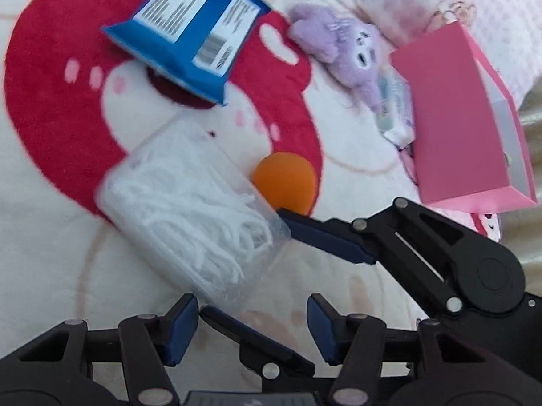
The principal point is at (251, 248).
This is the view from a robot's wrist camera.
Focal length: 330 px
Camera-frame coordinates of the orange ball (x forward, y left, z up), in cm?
18.6, -1.9, 2.5
